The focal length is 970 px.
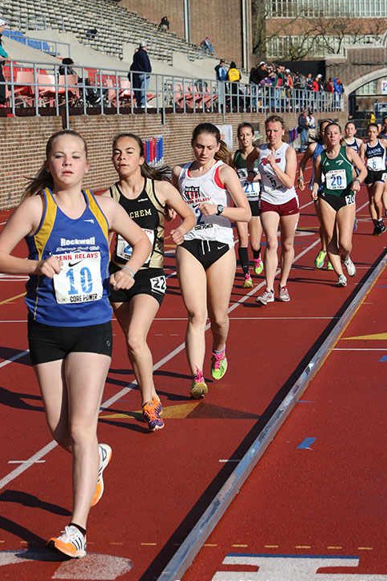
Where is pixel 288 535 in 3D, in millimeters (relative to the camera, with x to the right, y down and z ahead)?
(476, 1229, 4890)

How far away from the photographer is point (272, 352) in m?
9.40

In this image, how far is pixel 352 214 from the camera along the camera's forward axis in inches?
516

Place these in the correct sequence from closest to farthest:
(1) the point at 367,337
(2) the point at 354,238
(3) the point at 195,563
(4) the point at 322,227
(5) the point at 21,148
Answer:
(3) the point at 195,563 < (1) the point at 367,337 < (4) the point at 322,227 < (2) the point at 354,238 < (5) the point at 21,148

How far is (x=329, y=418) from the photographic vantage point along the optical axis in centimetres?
707

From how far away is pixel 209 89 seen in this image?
41732mm

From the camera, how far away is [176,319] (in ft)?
37.3

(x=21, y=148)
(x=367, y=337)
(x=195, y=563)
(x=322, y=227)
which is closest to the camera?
(x=195, y=563)

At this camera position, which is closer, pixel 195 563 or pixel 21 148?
pixel 195 563

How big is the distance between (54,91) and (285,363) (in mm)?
18571

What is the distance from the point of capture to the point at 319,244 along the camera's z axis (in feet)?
58.9

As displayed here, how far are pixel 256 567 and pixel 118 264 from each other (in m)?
3.08

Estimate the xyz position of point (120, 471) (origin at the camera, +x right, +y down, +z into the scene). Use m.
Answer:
(-0.46, 1.13, 6.08)

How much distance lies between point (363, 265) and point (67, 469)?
975 centimetres

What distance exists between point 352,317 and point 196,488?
5.74 meters

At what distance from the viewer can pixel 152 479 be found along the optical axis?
231 inches

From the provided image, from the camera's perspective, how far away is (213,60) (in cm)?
5393

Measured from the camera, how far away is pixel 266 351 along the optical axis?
9451 mm

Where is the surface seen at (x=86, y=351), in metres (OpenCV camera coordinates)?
(-0.53, 0.30, 4.84)

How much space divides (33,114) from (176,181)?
1696 cm

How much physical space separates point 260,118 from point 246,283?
33703 mm

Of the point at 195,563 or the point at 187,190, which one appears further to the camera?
the point at 187,190

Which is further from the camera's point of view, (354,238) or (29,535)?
(354,238)
